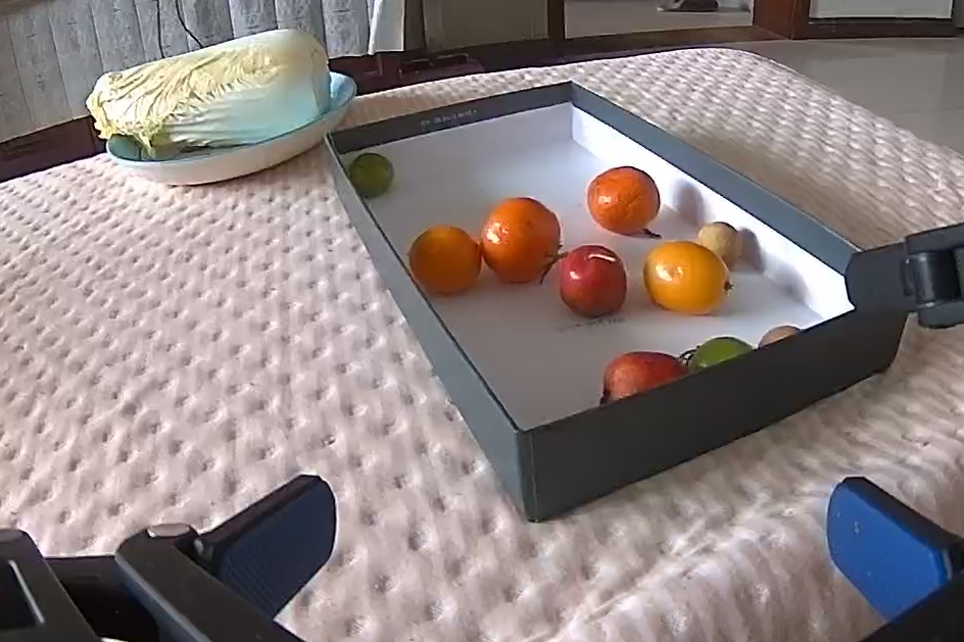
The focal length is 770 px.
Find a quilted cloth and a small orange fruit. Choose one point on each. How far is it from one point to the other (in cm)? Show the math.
Quilted cloth: pixel (83, 354), depth: about 32.9 cm
Small orange fruit: pixel (445, 258), depth: about 35.0 cm
Gap across the image: about 19.7 cm
Depth gap = 35.0 - 32.9 = 2.1 cm
Straight-line distance = sqrt(gap across the image^2 + depth gap^2) = sqrt(19.7^2 + 2.1^2) = 19.8 cm
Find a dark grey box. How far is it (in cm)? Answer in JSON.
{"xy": [560, 465], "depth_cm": 23.6}
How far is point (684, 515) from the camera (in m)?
0.247
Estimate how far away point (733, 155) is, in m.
0.508
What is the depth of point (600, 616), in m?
0.201
